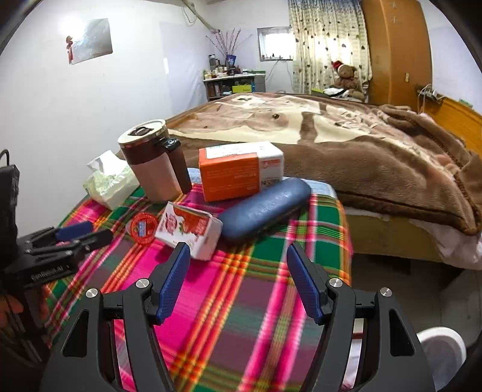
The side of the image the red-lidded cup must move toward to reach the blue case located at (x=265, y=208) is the right.
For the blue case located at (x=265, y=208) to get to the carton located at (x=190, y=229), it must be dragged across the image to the left.
